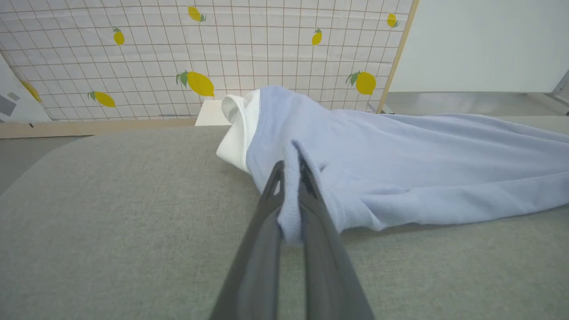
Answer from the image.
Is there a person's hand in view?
No, only a gripper.

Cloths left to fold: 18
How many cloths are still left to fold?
18 cloths

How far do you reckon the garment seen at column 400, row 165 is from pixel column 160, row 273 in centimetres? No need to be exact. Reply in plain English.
About 24 cm apart.

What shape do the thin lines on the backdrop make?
A grid of squares

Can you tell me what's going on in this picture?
A dark two-fingered gripper is holding part of a light blue cloth with a white section, which lies on a grey-green surface in front of a lemon-patterned backdrop.

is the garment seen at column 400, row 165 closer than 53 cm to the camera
Yes

